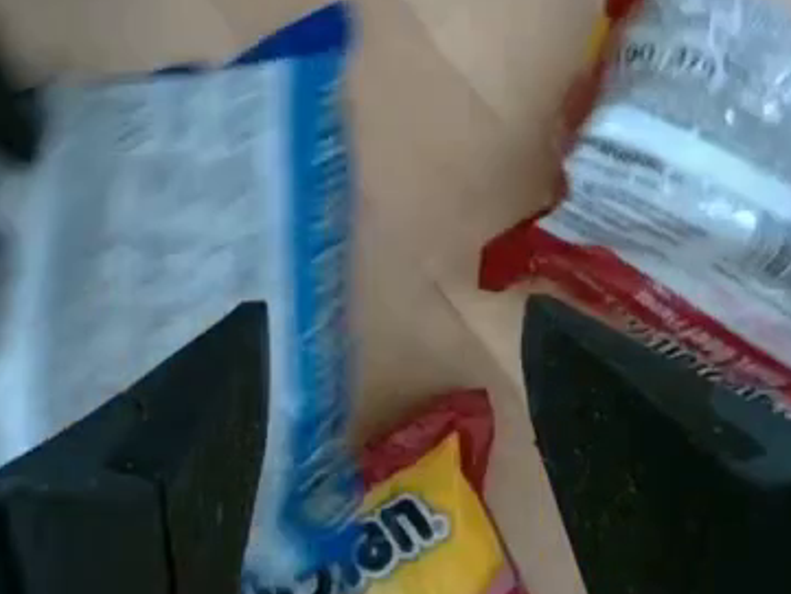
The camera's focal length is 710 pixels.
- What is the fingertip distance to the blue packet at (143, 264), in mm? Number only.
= 101
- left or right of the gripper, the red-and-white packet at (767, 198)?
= right
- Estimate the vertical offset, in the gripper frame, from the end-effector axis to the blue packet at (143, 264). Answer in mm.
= down 22
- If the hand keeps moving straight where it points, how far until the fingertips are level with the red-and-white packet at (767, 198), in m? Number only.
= 0.064
